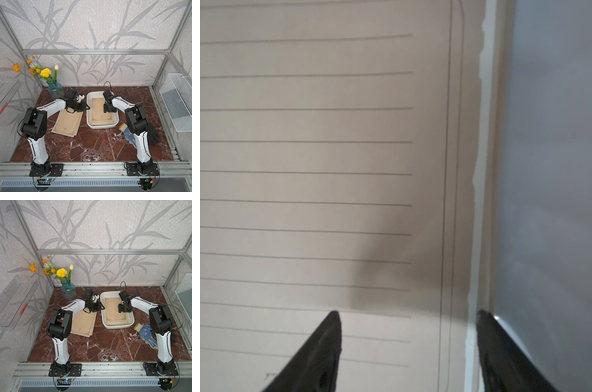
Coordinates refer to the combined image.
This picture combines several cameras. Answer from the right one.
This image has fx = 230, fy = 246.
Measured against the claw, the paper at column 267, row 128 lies left.
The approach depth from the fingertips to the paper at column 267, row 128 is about 3.0 centimeters.
